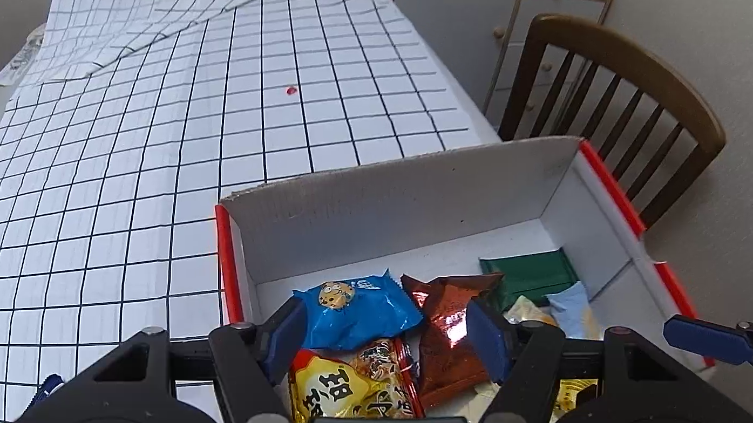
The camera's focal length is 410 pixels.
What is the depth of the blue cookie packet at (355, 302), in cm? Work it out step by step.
True span ~ 4.7 cm
Opposite edges: (351, 278), (364, 344)
Apparent span = sqrt((364 - 351)**2 + (344 - 278)**2) = 67 px
Depth = focal length * true span / apparent span = 410 * 4.7 / 67 = 28.8 cm
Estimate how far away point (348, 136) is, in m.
0.43
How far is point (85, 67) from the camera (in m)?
0.47
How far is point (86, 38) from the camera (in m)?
0.54
